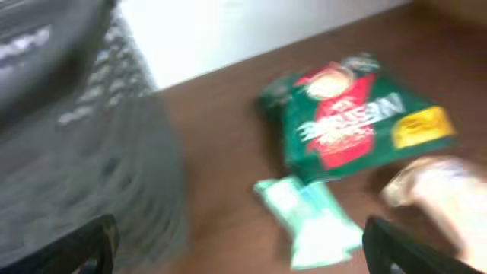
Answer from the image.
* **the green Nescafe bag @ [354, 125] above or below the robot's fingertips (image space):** above
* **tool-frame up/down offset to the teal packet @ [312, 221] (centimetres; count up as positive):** -12.0
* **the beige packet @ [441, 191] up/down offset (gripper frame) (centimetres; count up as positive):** -7.4
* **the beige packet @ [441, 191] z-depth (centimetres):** 23.3
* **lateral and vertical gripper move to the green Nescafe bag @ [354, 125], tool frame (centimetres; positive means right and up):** (14.1, -4.7)
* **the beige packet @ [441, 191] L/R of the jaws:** right
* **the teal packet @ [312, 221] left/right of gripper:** right
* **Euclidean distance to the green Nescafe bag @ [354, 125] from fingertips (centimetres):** 26.4
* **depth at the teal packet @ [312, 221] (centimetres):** 26.0
